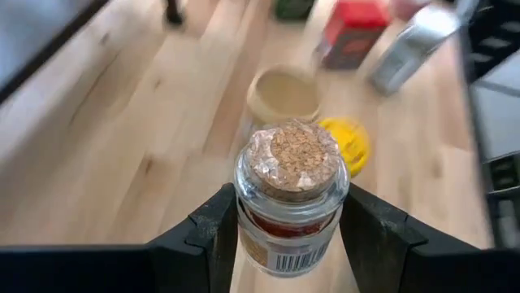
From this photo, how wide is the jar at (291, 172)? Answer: 1.4 inches
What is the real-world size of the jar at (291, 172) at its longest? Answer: 2.3 inches
